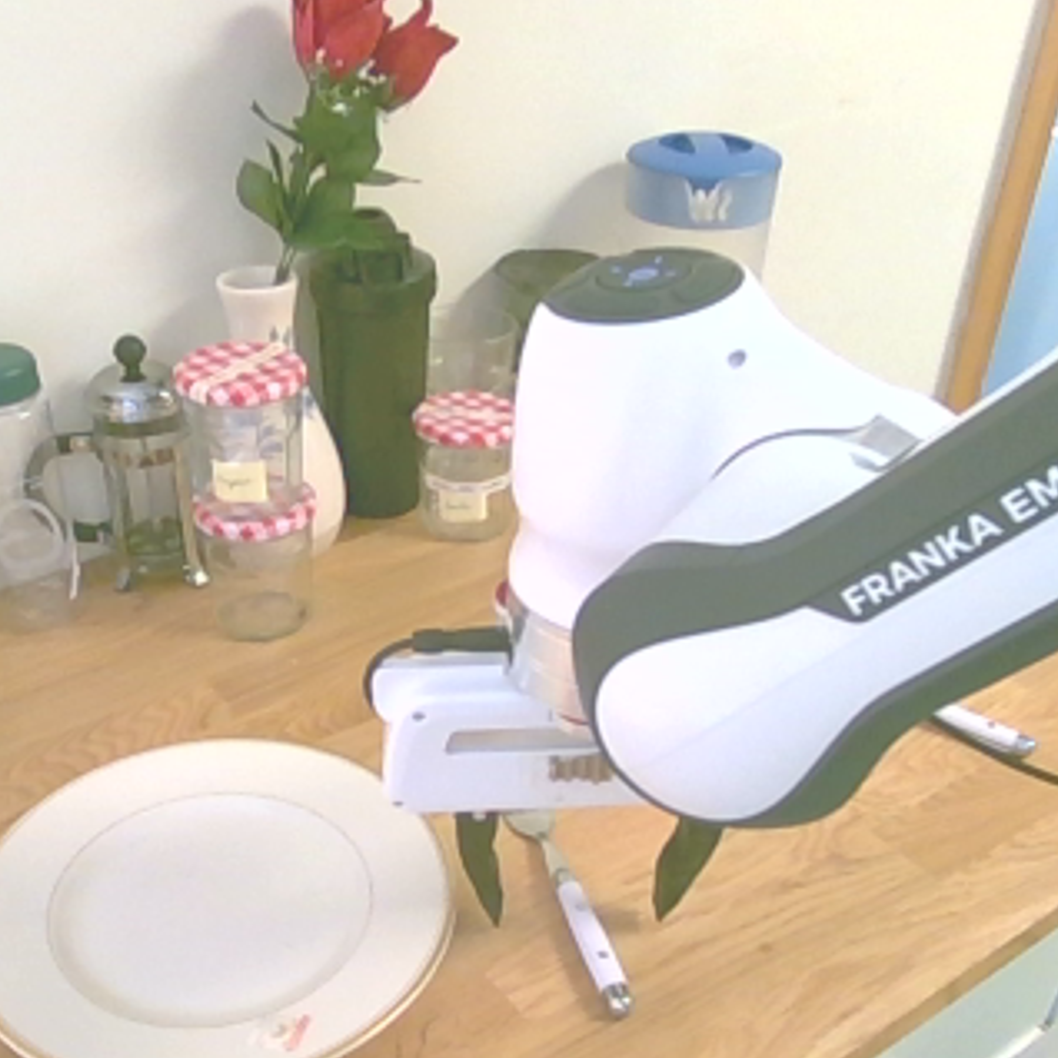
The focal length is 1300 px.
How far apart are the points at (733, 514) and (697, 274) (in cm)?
9.5
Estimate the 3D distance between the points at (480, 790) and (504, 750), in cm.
2.7
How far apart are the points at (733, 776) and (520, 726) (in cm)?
19.4
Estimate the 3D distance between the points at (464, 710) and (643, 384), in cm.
17.8
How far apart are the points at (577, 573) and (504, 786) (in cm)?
13.7
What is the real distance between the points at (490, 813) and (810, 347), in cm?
26.6
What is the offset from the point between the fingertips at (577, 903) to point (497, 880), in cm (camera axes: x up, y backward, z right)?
1.6, 3.0, -4.5
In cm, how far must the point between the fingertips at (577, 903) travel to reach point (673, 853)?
6.8
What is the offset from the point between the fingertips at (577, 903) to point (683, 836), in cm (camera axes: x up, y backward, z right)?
4.0, 5.3, 4.4
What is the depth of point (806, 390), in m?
0.43
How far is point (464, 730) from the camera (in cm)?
57.7
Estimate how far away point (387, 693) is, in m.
0.58
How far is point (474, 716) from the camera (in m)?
0.57
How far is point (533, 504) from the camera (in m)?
0.48
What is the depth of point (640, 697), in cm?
39.1
